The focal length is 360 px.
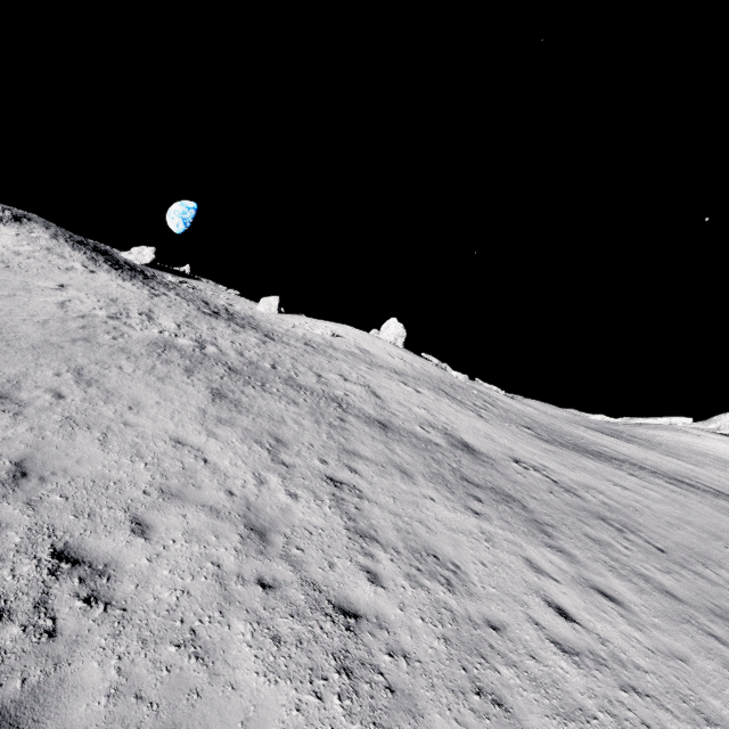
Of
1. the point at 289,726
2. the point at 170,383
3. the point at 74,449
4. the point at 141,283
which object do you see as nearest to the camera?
the point at 289,726

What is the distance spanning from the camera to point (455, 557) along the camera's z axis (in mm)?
8180

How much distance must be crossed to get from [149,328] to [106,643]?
56.9 feet

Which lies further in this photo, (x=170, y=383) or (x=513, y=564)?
(x=170, y=383)

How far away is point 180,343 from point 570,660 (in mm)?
18224

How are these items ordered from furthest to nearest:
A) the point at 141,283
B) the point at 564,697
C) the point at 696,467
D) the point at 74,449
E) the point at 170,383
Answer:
1. the point at 696,467
2. the point at 141,283
3. the point at 170,383
4. the point at 74,449
5. the point at 564,697

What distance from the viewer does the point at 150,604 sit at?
4.85 m

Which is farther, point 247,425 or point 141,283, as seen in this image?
point 141,283

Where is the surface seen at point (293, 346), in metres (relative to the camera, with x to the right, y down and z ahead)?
(-5.34, -1.33, 27.36)

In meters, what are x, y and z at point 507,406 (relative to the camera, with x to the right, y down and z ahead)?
(14.63, 4.26, 37.31)

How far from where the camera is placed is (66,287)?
21062 mm

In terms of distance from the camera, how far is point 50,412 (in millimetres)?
8516

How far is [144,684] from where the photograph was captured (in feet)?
13.0

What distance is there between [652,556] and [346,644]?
440 inches

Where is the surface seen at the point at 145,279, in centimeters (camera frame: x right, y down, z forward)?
(-2055, -795, 3416)

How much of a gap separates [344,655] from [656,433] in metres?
69.0

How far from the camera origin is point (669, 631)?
311 inches

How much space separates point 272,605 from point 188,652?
4.26 feet

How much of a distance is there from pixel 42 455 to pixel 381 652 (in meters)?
7.11

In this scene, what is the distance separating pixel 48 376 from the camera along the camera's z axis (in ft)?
33.5

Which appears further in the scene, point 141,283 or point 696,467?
point 696,467

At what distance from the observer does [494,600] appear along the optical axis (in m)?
7.18

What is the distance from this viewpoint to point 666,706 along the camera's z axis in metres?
5.95
